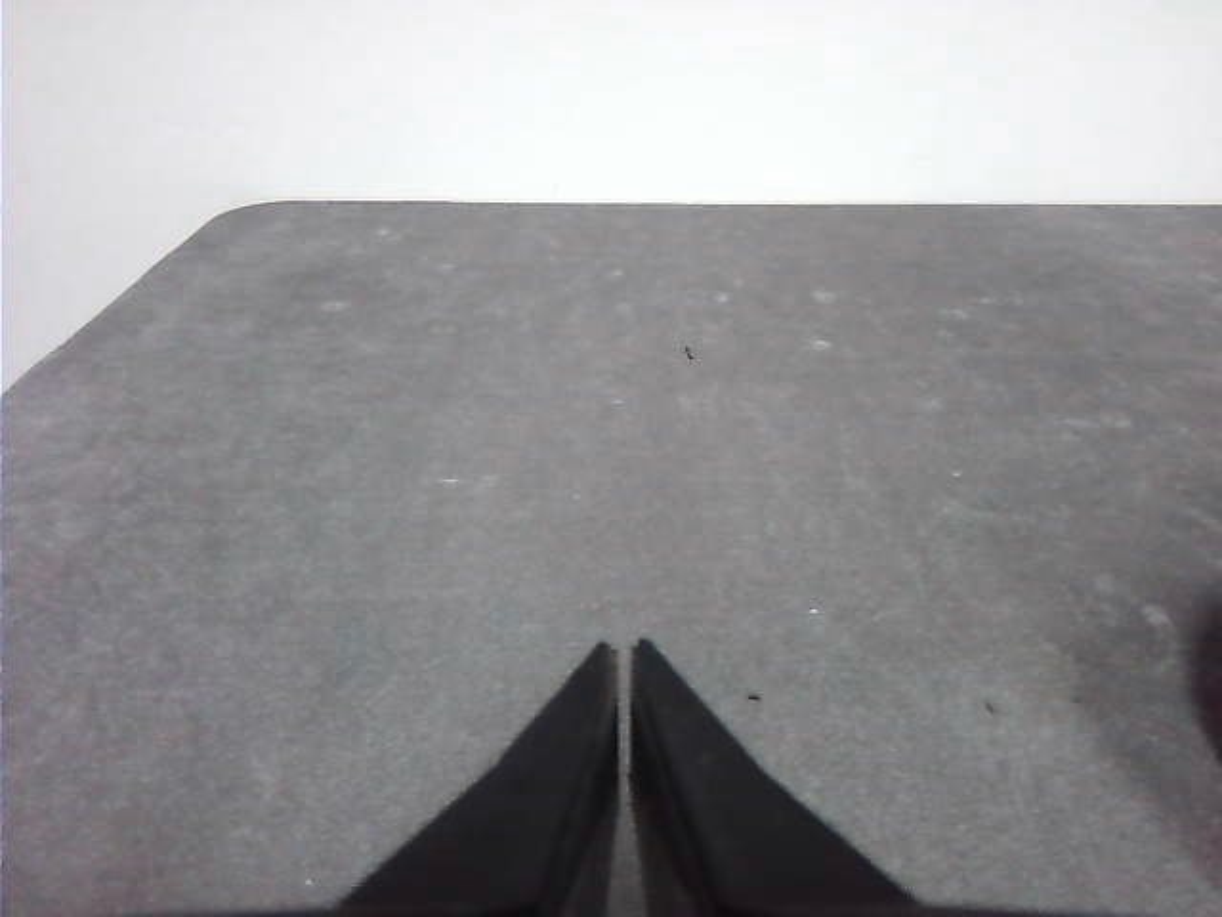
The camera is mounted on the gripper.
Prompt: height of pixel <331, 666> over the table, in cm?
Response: approximately 0.0 cm

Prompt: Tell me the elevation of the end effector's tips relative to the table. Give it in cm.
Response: approximately 11.8 cm

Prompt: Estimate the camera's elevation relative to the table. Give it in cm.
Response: approximately 21.0 cm

